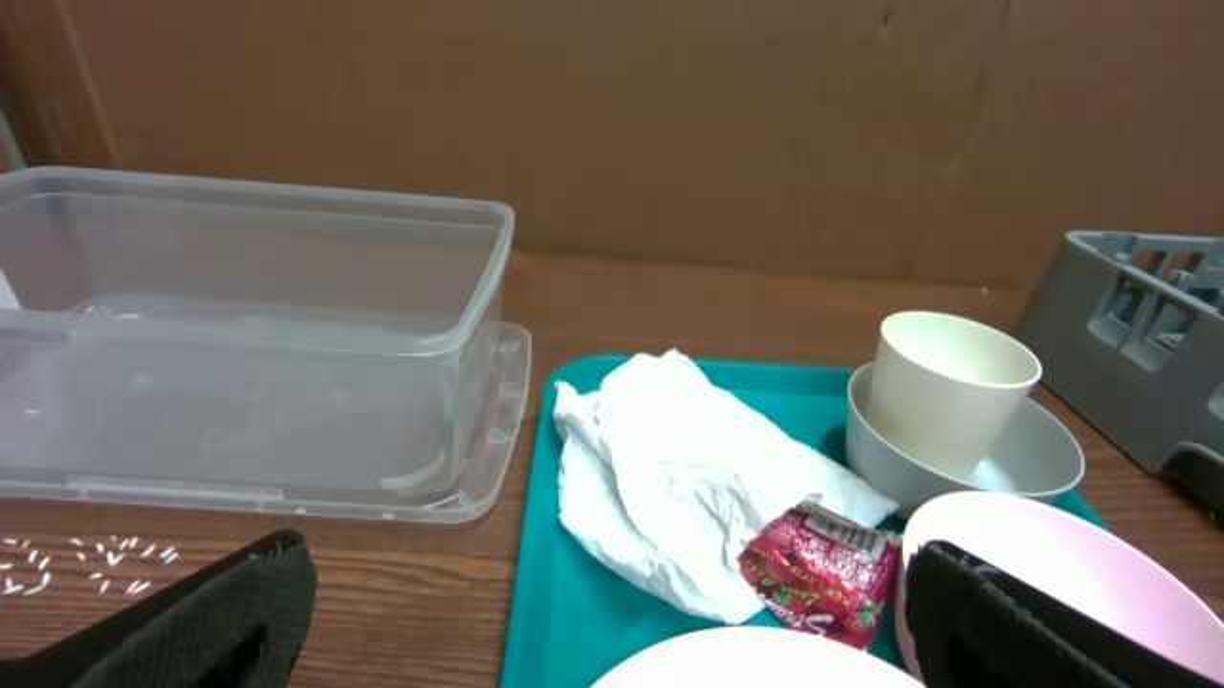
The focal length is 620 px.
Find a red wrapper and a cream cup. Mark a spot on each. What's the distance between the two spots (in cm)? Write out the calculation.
Red wrapper: pixel (823, 570), depth: about 26.3 cm
Cream cup: pixel (951, 383), depth: about 29.3 cm
Offset across the image: about 10.5 cm
Depth offset = 29.3 - 26.3 = 3.0 cm
Straight-line distance = sqrt(offset across the image^2 + depth offset^2) = sqrt(10.5^2 + 3.0^2) = 10.9 cm
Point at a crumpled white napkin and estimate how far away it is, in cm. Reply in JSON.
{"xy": [658, 486], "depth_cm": 30.6}
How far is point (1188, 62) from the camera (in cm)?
52.7
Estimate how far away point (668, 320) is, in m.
0.51
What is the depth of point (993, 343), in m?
0.33
